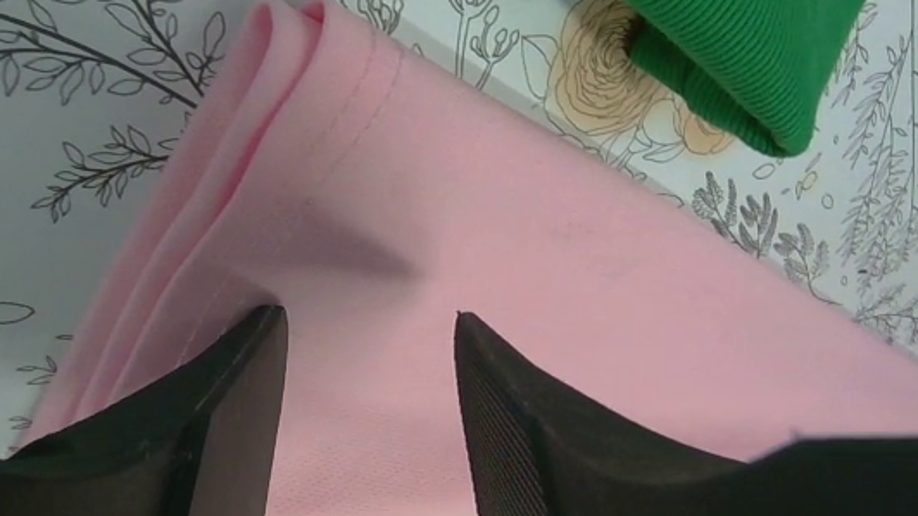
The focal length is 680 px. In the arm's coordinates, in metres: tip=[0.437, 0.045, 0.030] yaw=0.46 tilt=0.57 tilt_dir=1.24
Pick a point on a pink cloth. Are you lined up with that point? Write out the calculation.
Pink cloth: pixel (344, 185)
Where the gripper would land: (351, 307)
Offset right in the image ≈ -0.003 m
Offset up in the image ≈ 0.033 m
Image right, in the arm's axes = (cos(yaw), sin(yaw)) = (cos(0.46), sin(0.46)) = (0.896, 0.444)
Image up, in the arm's axes = (-sin(yaw), cos(yaw)) = (-0.444, 0.896)
Move = offset right · image right + offset up · image up = -0.003 · (0.896, 0.444) + 0.033 · (-0.444, 0.896) = (-0.017, 0.028) m
Target = tip + move = (0.437, 0.045) + (-0.017, 0.028) = (0.420, 0.073) m
Distance to move = √((-0.017)² + 0.028²) = 0.033 m
Lined up (within 0.02 m)? 0.033 ≥ 0.02, so no
